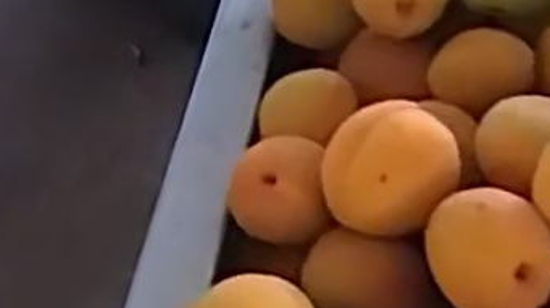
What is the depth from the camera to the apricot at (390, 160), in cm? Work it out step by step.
Edges: (321, 168), (461, 168)
True size across the line of sight ≈ 4.5 cm
Size in pixels = 461 − 321 = 140 px
Focal length ≈ 1130 px
Distance = focal length × true size ÷ size in pixels = 1130 × 4.5 ÷ 140 = 36.3 cm
